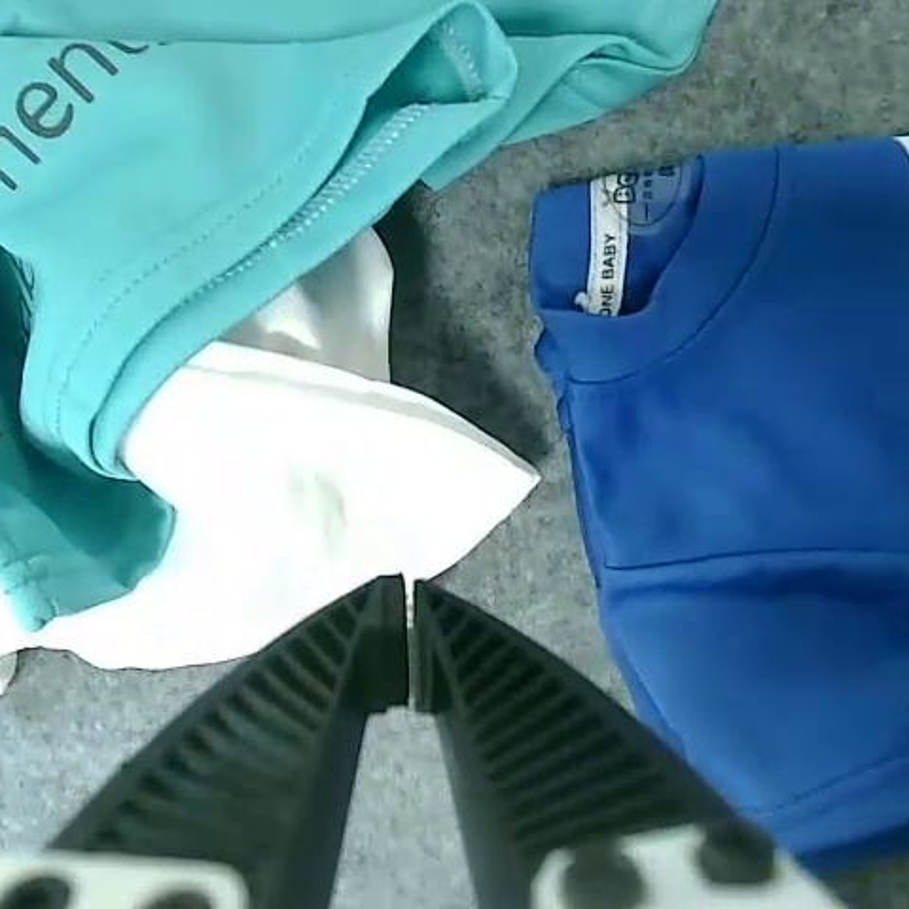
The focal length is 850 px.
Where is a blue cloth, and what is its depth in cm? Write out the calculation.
Position in the image: (809, 417)
Edges: (787, 148), (847, 864)
Span in the image = sqrt((847 - 787)**2 + (864 - 148)**2) = 719 px
True span ~ 20.3 cm
Distance from the camera = focal length * true span / span in the image = 850 * 20.3 / 719 = 24.0 cm
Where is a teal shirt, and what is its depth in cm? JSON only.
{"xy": [89, 180], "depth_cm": 19.9}
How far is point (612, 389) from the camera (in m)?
0.24
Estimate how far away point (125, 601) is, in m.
0.25
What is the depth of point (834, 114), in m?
0.24
